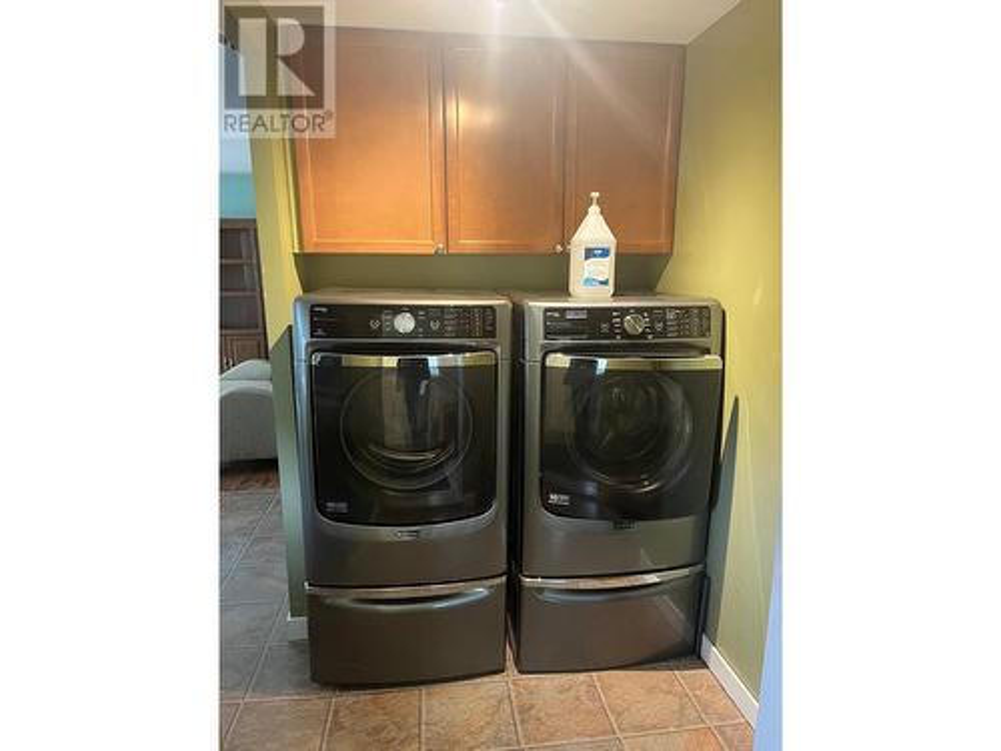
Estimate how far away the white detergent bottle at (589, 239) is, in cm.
177.7
